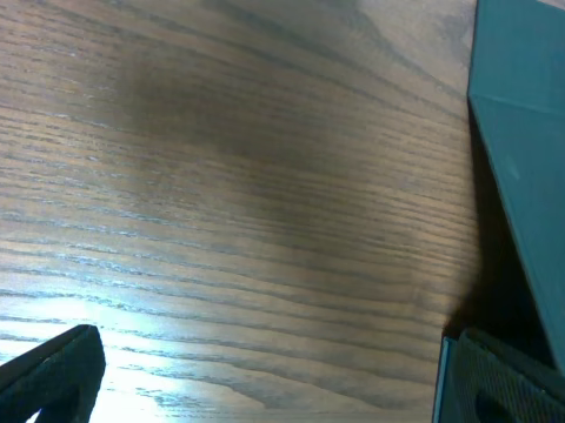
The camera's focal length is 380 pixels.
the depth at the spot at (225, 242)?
8.4 in
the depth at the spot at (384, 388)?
9.7 in
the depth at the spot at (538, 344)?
11.1 in
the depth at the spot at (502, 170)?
9.2 in
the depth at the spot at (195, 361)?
8.3 in
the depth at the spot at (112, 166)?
7.7 in
